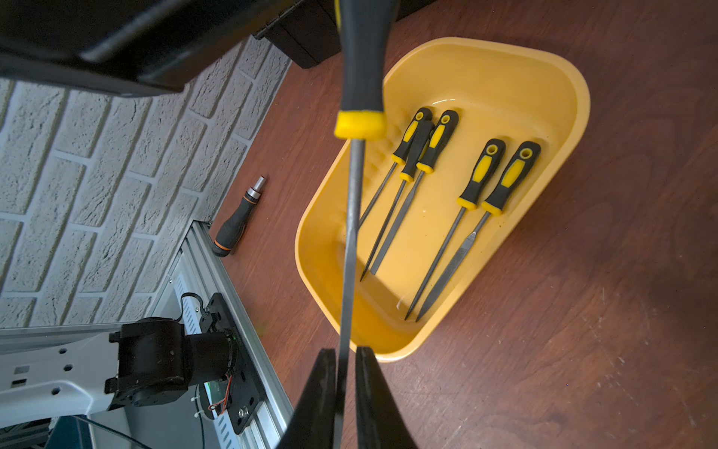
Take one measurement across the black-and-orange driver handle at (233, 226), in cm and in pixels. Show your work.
Actual size ≈ 14.9 cm
Endpoints: (217, 255), (263, 177)
Size in the image = √((263 − 217)² + (255 − 177)²) = 91 px
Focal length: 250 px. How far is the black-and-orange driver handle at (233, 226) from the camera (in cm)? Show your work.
Depth = focal length × actual size / size in the image = 250 × 14.9 / 91 = 40.9 cm
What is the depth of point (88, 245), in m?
0.481
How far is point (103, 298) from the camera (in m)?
0.548
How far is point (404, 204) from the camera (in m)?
0.267
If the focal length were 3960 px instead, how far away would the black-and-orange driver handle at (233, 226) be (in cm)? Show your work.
Depth = focal length × actual size / size in the image = 3960 × 14.9 / 91 = 648.4 cm
